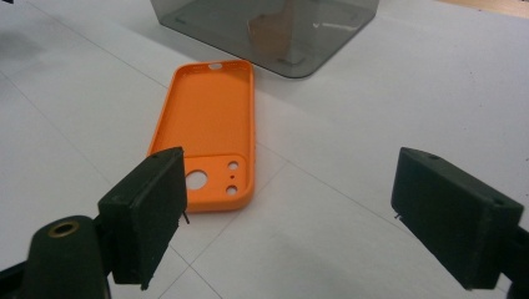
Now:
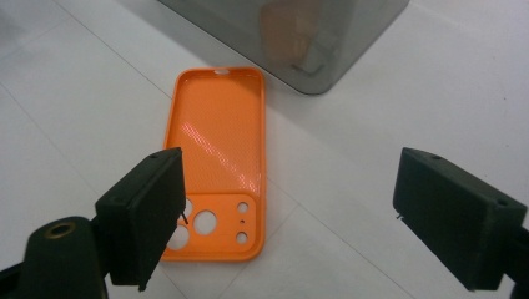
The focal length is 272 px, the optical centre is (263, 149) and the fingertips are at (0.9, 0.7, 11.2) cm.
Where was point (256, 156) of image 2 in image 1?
[245, 126]
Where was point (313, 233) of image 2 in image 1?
[303, 184]
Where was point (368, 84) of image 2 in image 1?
[347, 70]
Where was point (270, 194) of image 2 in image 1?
[259, 155]
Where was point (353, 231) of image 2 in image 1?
[343, 181]
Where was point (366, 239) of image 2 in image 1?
[356, 187]
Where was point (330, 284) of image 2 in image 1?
[323, 228]
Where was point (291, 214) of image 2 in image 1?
[281, 170]
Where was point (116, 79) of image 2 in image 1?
[121, 78]
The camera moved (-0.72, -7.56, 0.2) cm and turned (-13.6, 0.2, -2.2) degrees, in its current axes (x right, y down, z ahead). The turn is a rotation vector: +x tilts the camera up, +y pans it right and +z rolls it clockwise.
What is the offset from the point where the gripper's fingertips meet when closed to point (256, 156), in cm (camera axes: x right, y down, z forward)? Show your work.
Match in image 1: (245, 126)
Lens distortion: small
With the camera's turn undone = (245, 126) rotated by (13.6, -0.2, 2.2) degrees = (245, 58)
Shift in y = 58 − 156 = -98 px
Pixels from centre = 58 − 149 = -91 px
Depth = (focal length × move down − pixels from centre × move ahead) ÷ shift = (272 × (-7.56) − (-91) × 0.2) ÷ (-98) = (-2056.32 − (-18.2)) ÷ (-98) = -2038.12 ÷ (-98) = 20.8 cm
Right of the camera = (x − centre x) × depth ÷ focal length = (256 − 263) × 20.8 ÷ 272 = -0.5 cm
Down from the camera = (y − centre y) × depth ÷ focal length = (156 − 149) × 20.8 ÷ 272 = 0.5 cm
Offset = (right, down, depth) − fingertips = (-0.5, 0.5, 20.8) − (0.9, 0.7, 11.2) = (-1.4, -0.2, 9.6) cm
Would the fingertips close on that exact spot? no
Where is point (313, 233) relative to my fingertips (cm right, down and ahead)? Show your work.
Match in image 1: (303, 184)
Lens distortion: small
With the camera's turn undone = (303, 184) rotated by (13.6, -0.2, 2.2) degrees = (302, 121)
Shift in y = 121 − 233 = -112 px
Pixels from centre = 121 − 149 = -28 px
Depth = (focal length × move down − pixels from centre × move ahead) ÷ shift = (272 × (-7.56) − (-28) × 0.2) ÷ (-112) = (-2056.32 − (-5.6)) ÷ (-112) = -2050.72 ÷ (-112) = 18.3 cm
Right of the camera = (x − centre x) × depth ÷ focal length = (313 − 263) × 18.3 ÷ 272 = 3.4 cm
Down from the camera = (y − centre y) × depth ÷ focal length = (233 − 149) × 18.3 ÷ 272 = 5.7 cm
Offset = (right, down, depth) − fingertips = (3.4, 5.7, 18.3) − (0.9, 0.7, 11.2) = (2.5, 5.0, 7.1) cm
Would the fingertips close on that exact spot? no
